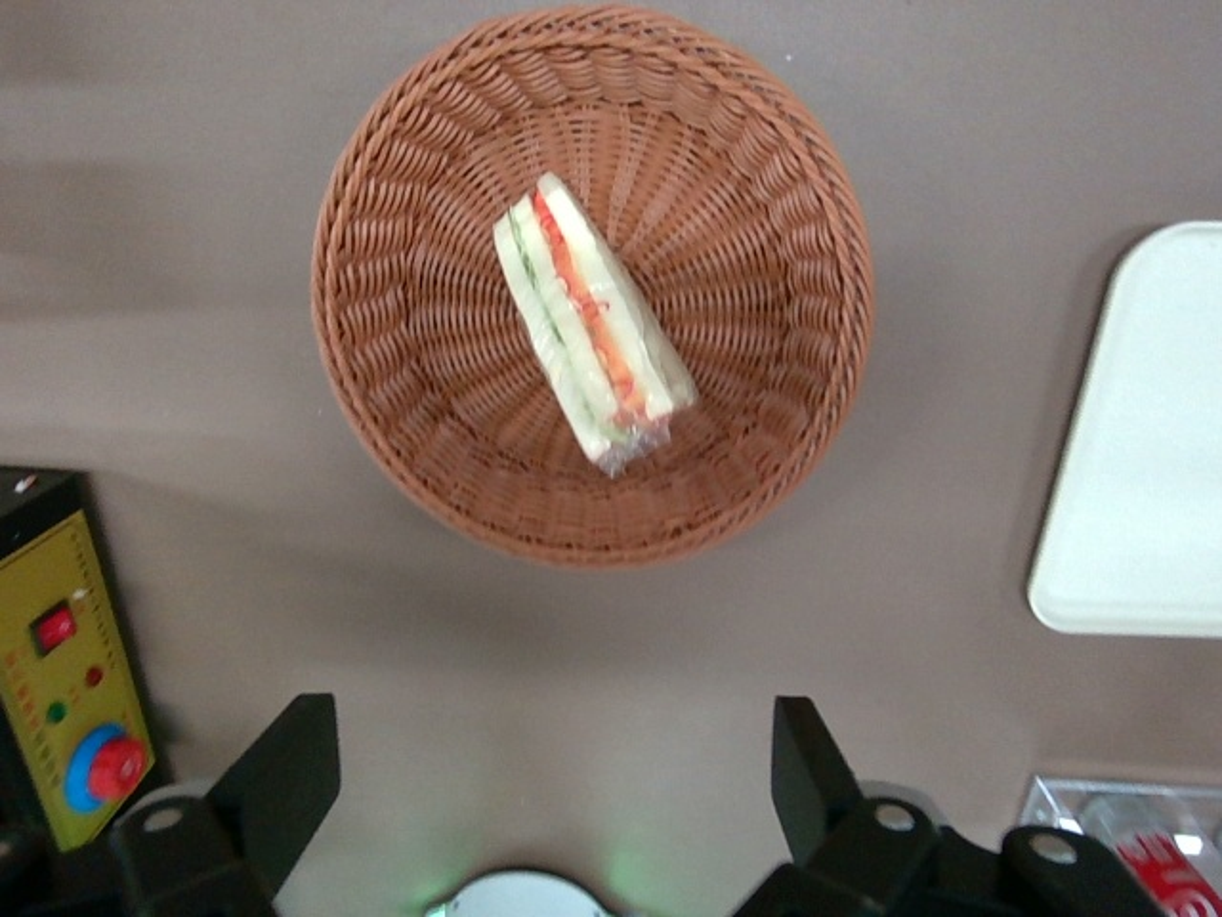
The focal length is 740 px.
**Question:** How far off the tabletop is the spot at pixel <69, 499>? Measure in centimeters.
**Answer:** 2.1 centimetres

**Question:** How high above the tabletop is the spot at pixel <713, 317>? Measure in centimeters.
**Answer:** 1.5 centimetres

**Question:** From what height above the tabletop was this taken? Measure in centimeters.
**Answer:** 43.7 centimetres

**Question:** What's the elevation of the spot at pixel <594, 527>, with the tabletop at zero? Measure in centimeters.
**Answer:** 3.9 centimetres

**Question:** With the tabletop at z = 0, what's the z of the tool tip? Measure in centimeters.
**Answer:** 31.0 centimetres

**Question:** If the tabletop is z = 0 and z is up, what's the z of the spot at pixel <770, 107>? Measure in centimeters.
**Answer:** 6.1 centimetres

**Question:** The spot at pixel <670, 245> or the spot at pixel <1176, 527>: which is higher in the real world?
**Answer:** the spot at pixel <670, 245>

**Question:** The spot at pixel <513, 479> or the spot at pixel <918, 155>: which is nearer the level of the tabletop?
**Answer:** the spot at pixel <918, 155>

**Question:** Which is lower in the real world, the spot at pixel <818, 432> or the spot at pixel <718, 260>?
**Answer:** the spot at pixel <718, 260>

